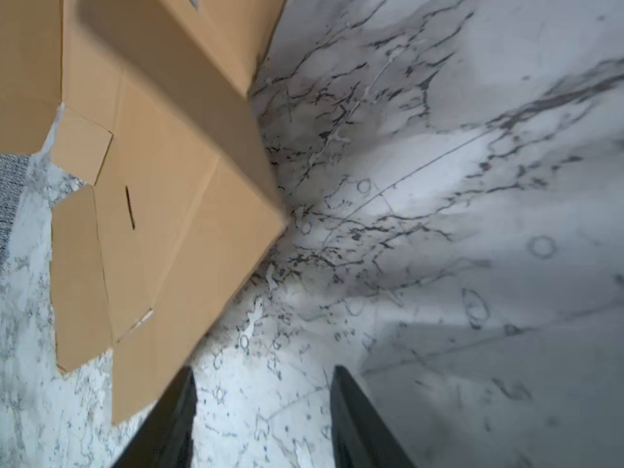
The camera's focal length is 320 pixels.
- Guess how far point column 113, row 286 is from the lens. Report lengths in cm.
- approximately 22.6 centimetres
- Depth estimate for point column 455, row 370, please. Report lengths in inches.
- approximately 3.9 inches
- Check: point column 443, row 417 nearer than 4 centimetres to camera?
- no
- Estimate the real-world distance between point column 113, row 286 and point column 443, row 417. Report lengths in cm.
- approximately 22.7 centimetres
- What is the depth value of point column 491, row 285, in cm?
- approximately 9.8 centimetres
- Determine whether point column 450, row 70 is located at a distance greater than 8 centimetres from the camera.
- yes
